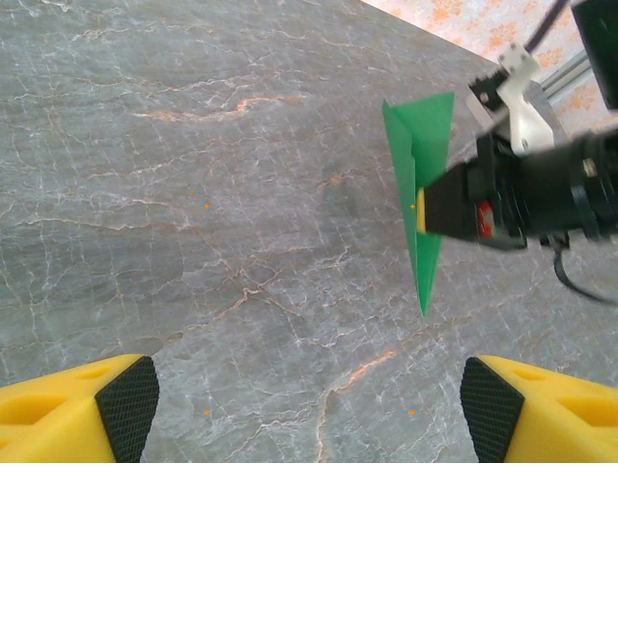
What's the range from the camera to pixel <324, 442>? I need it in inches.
10.2
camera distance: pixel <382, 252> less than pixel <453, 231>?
No
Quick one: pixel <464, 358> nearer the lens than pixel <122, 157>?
No
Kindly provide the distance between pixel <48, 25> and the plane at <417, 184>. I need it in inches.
12.8
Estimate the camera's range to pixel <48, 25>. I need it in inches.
11.9
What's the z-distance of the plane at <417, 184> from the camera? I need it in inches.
12.7
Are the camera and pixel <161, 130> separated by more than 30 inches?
No
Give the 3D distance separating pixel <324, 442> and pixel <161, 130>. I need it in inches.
10.5
